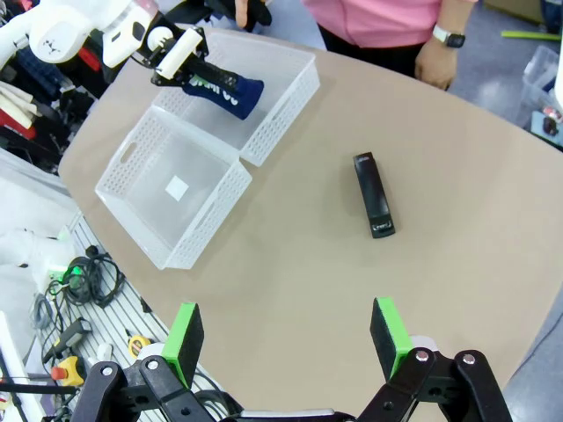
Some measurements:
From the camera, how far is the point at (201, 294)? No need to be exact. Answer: Approximately 51 centimeters
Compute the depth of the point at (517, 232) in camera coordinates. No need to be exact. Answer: Approximately 36 centimeters
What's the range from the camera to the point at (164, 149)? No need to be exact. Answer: Approximately 65 centimeters
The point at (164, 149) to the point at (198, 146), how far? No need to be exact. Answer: Approximately 10 centimeters
